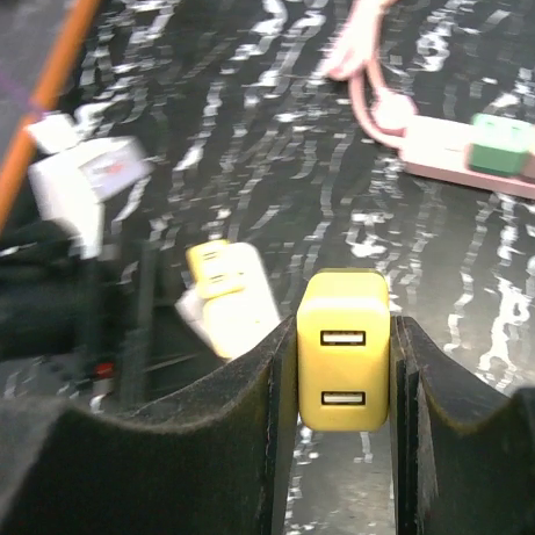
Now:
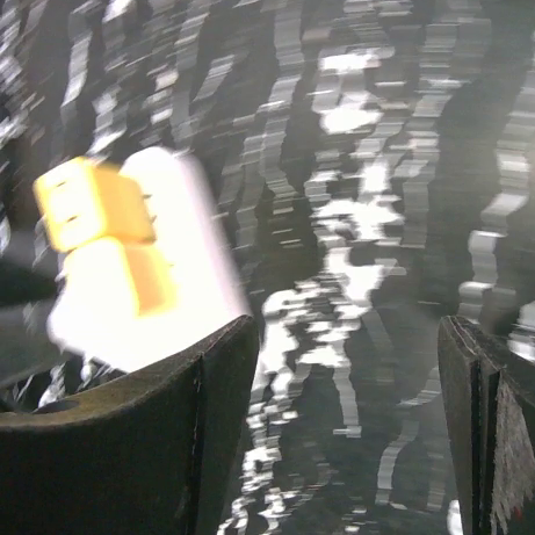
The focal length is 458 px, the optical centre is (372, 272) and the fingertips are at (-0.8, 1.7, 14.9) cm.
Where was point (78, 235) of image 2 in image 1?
[220, 288]
